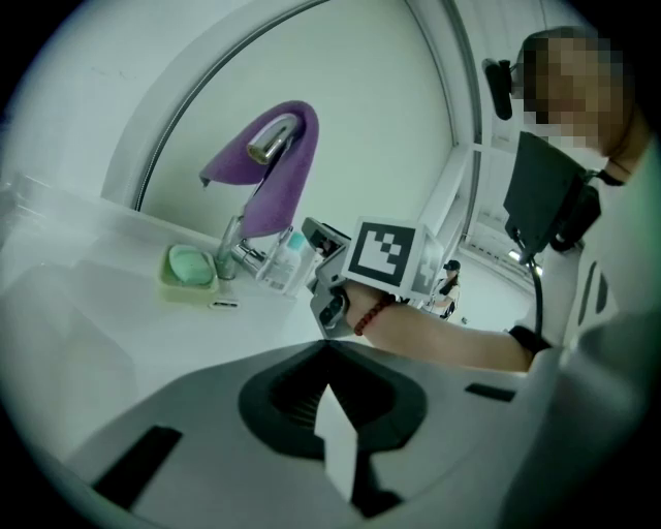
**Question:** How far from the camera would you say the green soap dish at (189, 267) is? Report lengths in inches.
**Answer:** about 6.7 in

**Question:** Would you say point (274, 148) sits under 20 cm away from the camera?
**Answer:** yes

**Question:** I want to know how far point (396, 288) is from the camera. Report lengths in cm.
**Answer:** about 12.0 cm

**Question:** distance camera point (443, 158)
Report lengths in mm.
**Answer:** about 1120 mm

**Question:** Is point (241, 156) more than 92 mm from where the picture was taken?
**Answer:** yes

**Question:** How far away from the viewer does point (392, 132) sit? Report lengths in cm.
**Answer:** about 62.9 cm

